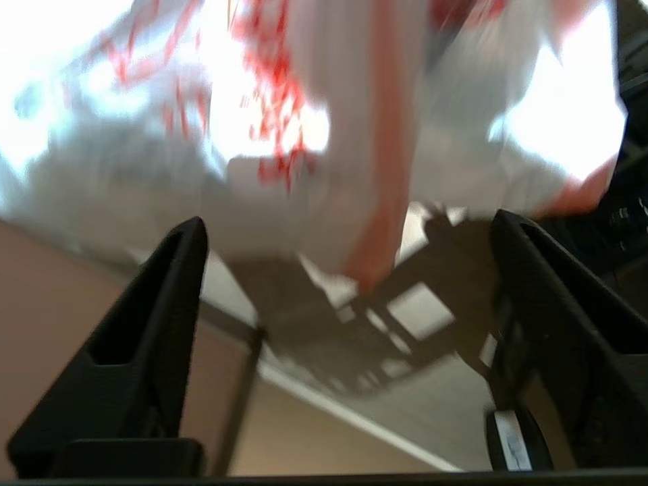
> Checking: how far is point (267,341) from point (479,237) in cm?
Roughly 34.5cm.
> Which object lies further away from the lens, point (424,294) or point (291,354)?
Point (291,354).
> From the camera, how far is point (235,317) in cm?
Roughly 64.6cm.
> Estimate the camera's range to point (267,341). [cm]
Roughly 67.1cm.
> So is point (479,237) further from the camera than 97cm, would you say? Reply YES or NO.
NO.
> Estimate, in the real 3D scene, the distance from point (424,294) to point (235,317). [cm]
Roughly 27.4cm.
